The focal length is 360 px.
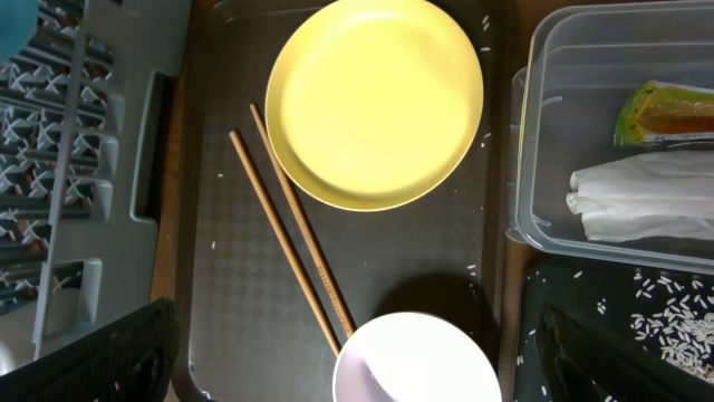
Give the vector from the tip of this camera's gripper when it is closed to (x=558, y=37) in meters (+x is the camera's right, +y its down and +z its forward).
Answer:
(0.116, -0.126, 0.108)

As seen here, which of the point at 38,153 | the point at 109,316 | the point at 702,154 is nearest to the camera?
the point at 702,154

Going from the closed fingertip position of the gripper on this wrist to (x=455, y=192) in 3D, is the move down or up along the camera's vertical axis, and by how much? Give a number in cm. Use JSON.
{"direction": "up", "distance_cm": 4.0}

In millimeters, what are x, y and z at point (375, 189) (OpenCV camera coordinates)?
(19, -9, 314)

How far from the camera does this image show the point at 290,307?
0.331 meters

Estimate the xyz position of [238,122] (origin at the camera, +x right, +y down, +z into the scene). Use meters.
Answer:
(-0.113, -0.075, 0.353)

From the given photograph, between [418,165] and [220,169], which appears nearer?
[418,165]

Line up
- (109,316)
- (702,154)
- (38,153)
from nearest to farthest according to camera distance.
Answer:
(702,154)
(109,316)
(38,153)

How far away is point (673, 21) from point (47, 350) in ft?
1.579

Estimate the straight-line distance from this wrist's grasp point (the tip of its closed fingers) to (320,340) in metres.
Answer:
0.246

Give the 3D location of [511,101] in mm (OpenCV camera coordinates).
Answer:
(127, -79, 290)

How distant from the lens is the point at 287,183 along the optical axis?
1.093ft

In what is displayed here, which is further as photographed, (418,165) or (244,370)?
(244,370)

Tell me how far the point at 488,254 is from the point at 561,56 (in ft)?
0.493

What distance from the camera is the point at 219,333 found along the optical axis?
34.9cm

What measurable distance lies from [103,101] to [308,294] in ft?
0.806

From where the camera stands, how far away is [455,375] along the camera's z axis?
11.18 inches

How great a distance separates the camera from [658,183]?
9.45 inches

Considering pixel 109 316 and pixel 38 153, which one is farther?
pixel 38 153

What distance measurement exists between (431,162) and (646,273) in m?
0.176

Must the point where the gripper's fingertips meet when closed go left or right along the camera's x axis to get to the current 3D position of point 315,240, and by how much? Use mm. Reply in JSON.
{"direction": "left", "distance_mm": 35}

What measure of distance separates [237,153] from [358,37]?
15.7 cm

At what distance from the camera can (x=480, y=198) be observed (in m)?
0.293

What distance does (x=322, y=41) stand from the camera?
328 mm

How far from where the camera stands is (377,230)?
314 mm

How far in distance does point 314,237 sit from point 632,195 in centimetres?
24.1

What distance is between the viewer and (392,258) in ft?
1.015
